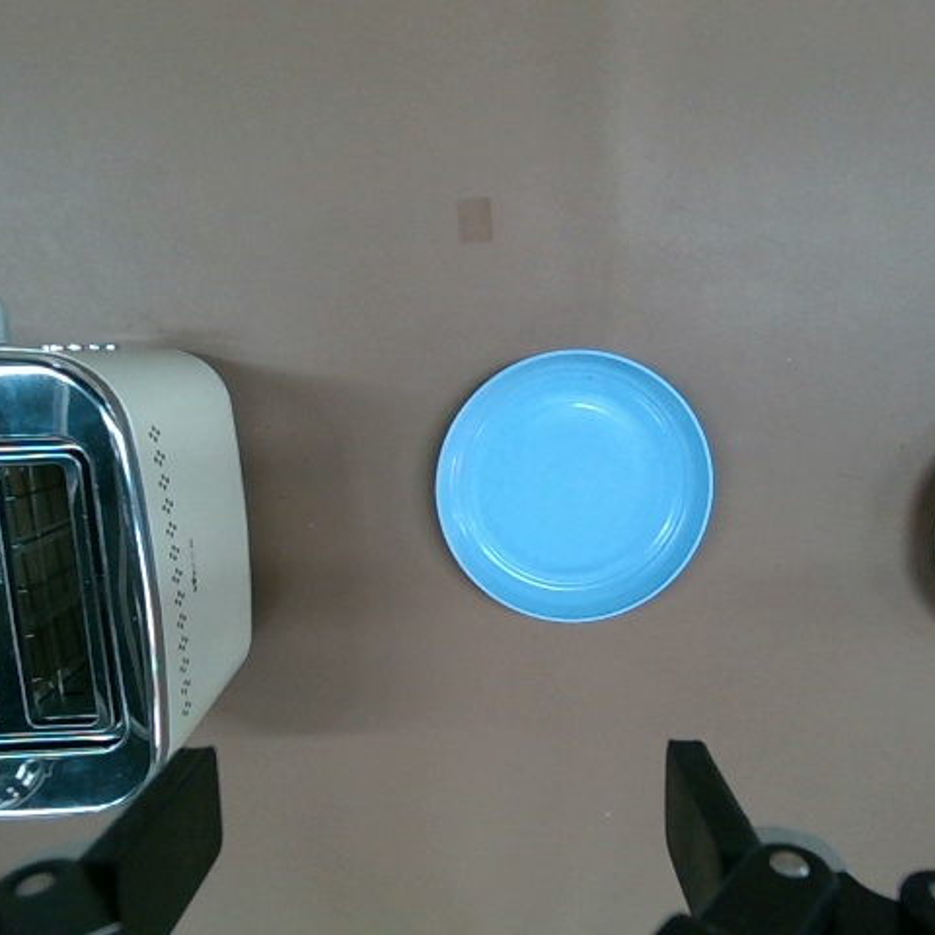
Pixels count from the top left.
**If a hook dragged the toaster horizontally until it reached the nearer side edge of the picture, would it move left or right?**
Left

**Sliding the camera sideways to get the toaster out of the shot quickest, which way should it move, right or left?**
Right

